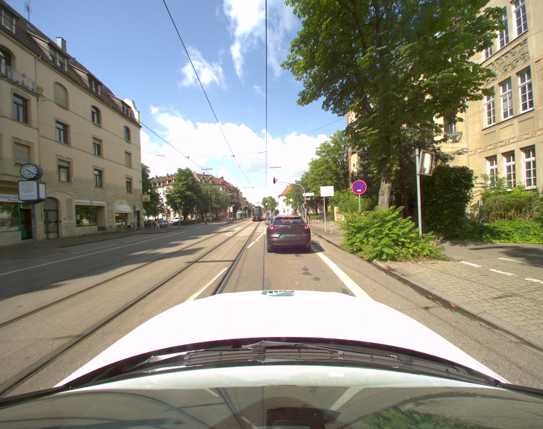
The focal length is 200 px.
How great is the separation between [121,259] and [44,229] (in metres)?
15.3

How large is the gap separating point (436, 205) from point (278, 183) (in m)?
23.6

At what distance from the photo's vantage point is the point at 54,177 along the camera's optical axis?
17694 mm

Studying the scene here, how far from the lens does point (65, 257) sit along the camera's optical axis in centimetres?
999

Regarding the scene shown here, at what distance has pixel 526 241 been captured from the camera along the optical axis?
7.58 m

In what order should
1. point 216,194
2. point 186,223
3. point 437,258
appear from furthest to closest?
point 216,194
point 186,223
point 437,258

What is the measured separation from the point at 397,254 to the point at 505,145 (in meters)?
11.9

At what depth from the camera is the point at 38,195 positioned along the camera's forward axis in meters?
12.3

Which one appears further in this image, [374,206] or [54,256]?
[54,256]

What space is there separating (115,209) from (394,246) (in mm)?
29498

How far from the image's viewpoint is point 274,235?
7.81m

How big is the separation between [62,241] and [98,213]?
7.72m

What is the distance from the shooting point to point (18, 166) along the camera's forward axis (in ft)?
46.3

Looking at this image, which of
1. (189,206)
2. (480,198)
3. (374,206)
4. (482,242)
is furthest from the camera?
(189,206)

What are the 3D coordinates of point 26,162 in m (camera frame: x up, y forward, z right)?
(3.64, 14.80, -18.15)

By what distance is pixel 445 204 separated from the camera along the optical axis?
852 cm

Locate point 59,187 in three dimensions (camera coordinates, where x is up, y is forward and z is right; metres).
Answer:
(2.30, 18.12, -19.21)

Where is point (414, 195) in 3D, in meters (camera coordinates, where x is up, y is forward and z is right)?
(0.86, 9.94, 6.79)

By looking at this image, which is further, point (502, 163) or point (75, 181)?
point (75, 181)

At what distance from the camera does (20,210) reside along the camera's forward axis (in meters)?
15.0

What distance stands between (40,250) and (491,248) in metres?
21.9

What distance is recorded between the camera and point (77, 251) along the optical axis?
12511 millimetres
